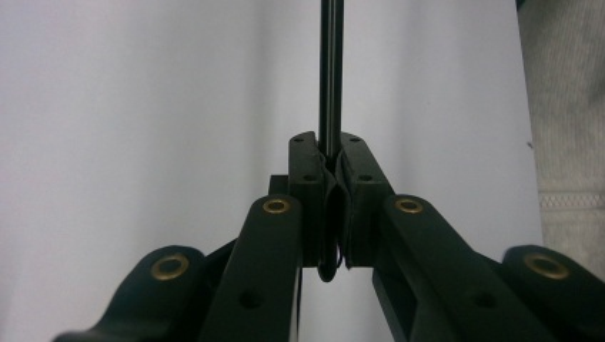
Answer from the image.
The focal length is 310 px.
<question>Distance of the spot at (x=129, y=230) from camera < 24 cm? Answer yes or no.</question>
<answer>yes</answer>
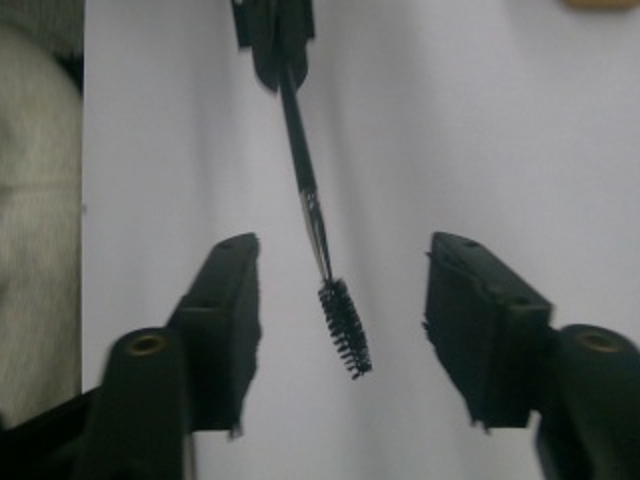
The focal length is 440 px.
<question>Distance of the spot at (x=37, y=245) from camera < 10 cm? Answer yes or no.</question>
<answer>no</answer>
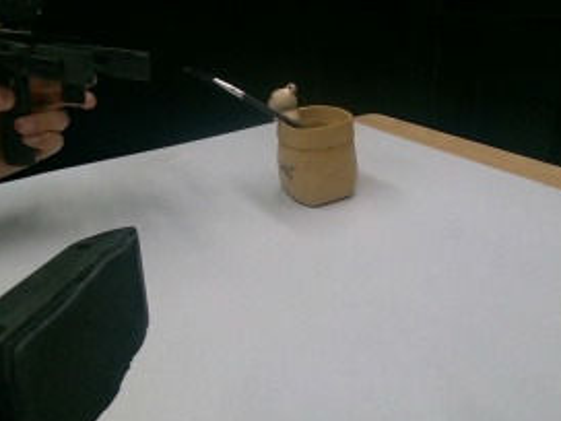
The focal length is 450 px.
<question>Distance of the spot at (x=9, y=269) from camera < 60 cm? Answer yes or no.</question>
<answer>yes</answer>
